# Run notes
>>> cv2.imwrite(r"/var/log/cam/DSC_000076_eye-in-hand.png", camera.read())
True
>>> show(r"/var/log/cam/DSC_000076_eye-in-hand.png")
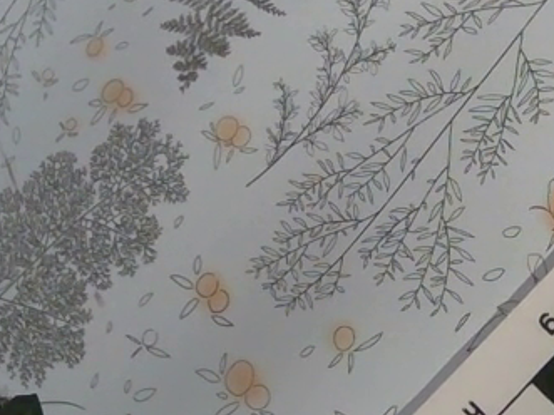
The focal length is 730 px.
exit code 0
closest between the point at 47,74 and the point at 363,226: the point at 363,226
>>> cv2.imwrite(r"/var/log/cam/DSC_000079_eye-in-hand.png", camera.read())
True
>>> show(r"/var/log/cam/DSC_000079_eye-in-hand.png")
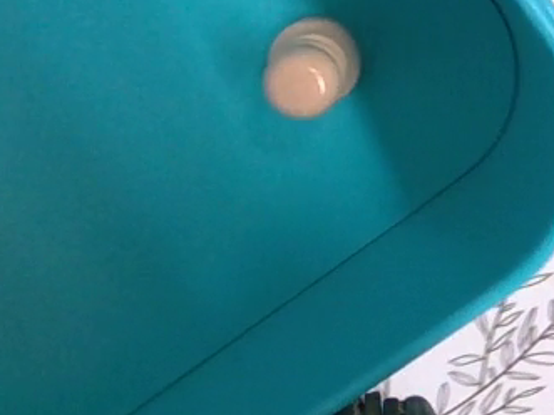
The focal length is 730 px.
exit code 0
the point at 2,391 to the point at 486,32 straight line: 121 millimeters
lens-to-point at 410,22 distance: 124 millimeters
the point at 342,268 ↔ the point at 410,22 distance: 47 millimeters
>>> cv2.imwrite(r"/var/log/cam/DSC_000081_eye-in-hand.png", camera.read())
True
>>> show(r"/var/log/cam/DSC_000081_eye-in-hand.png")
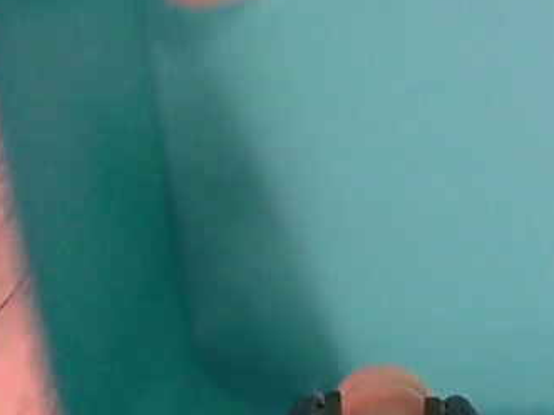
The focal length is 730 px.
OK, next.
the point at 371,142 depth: 150 millimeters
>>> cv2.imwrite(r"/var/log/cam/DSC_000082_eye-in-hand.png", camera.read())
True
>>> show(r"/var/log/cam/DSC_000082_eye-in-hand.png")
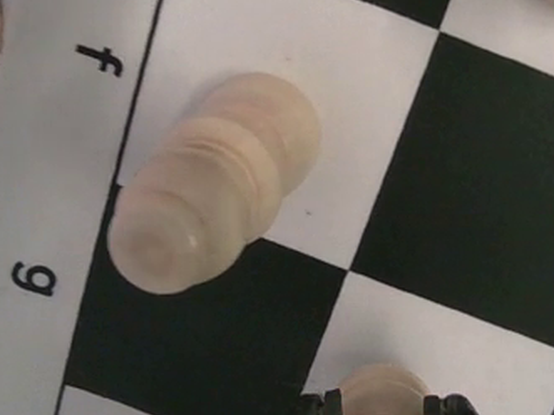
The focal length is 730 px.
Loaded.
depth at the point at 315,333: 112 millimeters
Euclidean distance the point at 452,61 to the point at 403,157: 15 millimeters
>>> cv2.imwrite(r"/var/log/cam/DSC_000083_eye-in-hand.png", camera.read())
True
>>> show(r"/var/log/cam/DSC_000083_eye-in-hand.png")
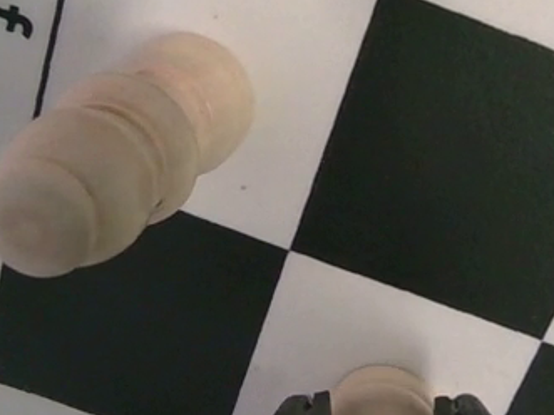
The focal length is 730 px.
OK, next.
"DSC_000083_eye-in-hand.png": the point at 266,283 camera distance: 102 millimeters
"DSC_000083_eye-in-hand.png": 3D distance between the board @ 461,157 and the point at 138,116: 43 millimeters
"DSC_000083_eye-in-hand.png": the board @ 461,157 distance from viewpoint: 90 millimeters
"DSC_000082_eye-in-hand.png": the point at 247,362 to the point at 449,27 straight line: 60 millimeters
